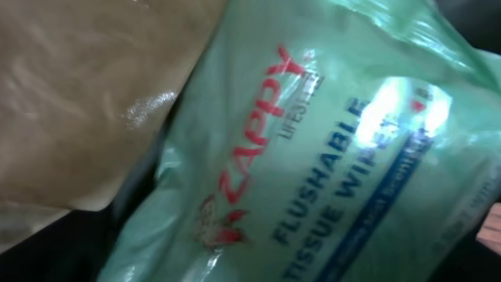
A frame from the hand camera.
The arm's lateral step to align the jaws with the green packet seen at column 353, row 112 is 2.2 centimetres right.
